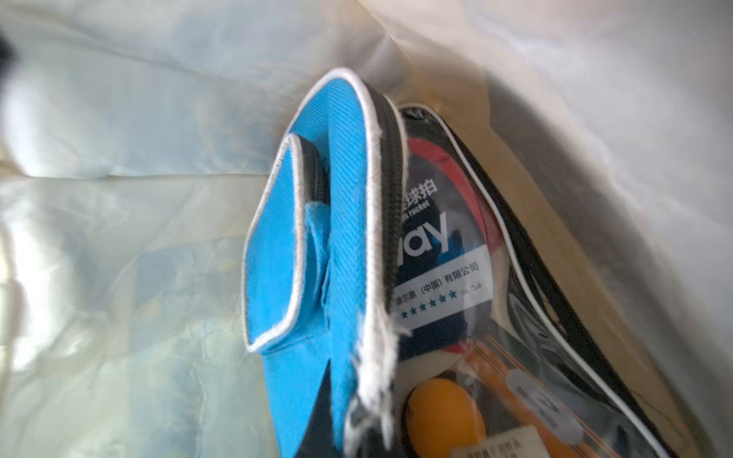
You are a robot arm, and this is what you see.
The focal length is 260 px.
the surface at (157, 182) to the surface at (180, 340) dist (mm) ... 119
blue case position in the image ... (344, 237)
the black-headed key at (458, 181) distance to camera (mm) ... Can't see any black-headed key.
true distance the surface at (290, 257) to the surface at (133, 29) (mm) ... 101
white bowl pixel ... Not in view.
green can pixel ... No green can in this image.
